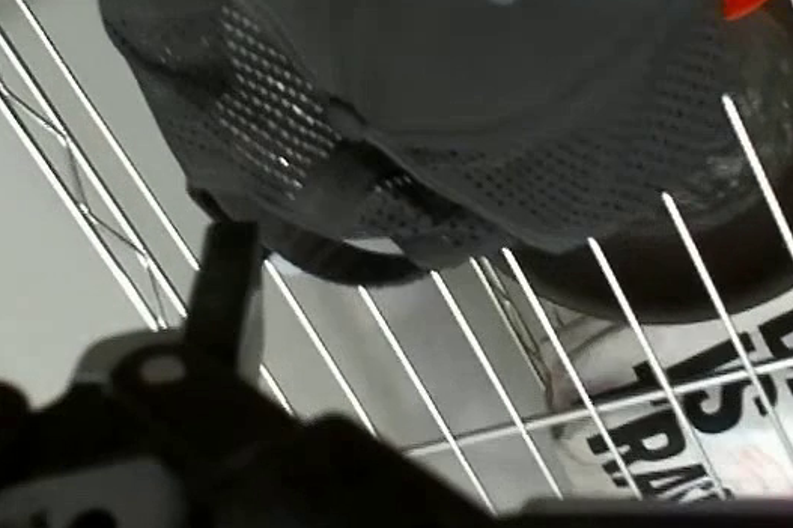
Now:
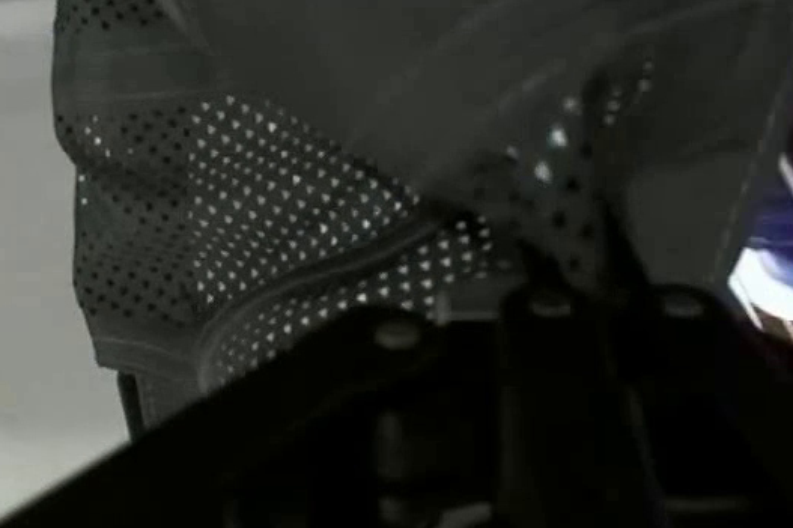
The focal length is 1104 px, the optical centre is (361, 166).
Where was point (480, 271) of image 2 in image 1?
moved
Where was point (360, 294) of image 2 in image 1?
moved
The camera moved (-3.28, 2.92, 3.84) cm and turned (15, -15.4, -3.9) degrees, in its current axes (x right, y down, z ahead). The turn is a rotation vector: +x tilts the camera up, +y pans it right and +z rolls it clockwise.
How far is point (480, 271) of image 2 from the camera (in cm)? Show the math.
In image 1: it moved, so can't triangulate
Estimated depth ≈ 16.8 cm
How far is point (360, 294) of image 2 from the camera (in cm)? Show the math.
In image 1: it moved, so can't triangulate
Estimated depth ≈ 17.4 cm
